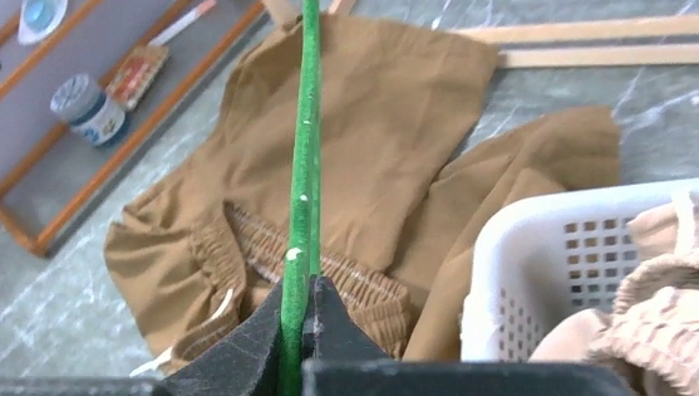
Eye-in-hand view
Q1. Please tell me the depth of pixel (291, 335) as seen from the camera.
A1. 3.9 in

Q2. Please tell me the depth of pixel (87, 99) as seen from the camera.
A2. 26.0 in

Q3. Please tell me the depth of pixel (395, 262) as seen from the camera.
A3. 18.0 in

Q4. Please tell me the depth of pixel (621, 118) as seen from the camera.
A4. 18.1 in

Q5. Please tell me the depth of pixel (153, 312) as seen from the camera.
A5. 19.3 in

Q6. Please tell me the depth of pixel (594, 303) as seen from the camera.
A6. 14.0 in

